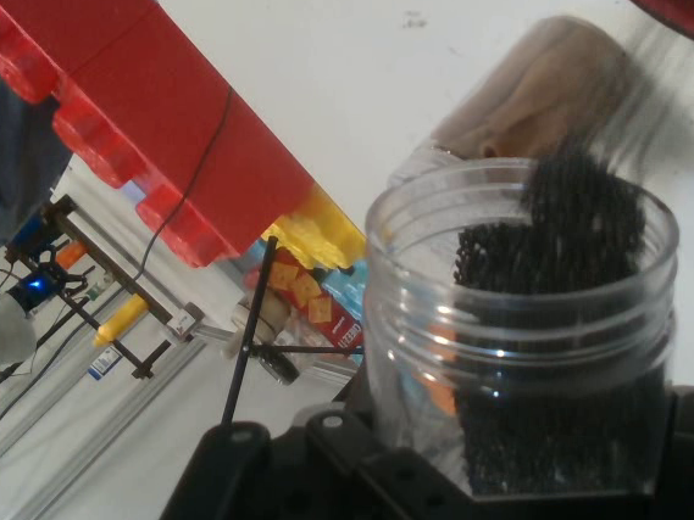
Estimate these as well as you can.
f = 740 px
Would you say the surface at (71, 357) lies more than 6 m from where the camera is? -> no
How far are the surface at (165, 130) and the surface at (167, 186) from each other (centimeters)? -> 6.9 cm
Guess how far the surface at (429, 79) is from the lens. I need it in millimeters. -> 474 mm
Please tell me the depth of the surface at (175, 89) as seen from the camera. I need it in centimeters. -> 90.8 cm
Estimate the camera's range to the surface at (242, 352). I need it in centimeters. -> 110.6 cm
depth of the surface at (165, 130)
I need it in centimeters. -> 90.0 cm
